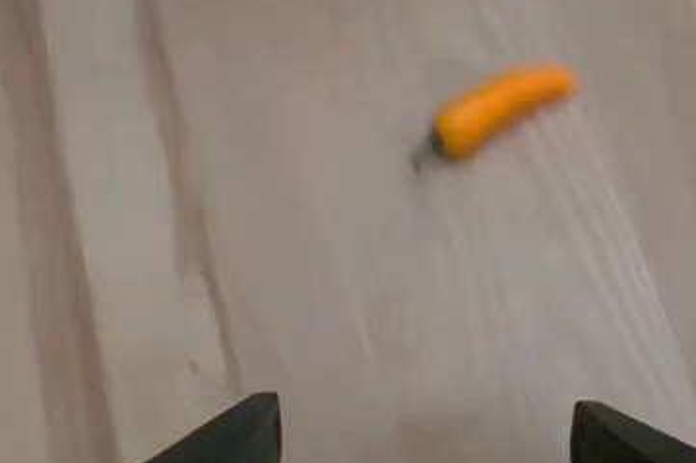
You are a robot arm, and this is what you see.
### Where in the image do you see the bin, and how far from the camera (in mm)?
No bin visible.

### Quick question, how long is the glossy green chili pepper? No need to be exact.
Not in frame.

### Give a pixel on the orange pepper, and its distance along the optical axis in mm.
497,109, 207 mm

